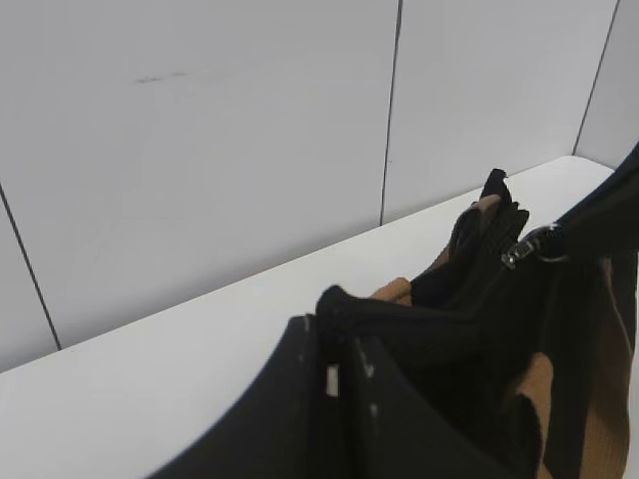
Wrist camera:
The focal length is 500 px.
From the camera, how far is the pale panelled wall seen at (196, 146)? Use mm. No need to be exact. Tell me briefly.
465 millimeters, roughly.
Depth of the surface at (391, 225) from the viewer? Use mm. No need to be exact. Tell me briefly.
Around 639 millimeters.
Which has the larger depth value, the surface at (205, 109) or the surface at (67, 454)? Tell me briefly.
That would be the surface at (205, 109).
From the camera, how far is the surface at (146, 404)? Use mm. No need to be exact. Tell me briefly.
It's 419 millimeters away.
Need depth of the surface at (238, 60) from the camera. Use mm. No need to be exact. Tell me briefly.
446 millimeters, roughly.
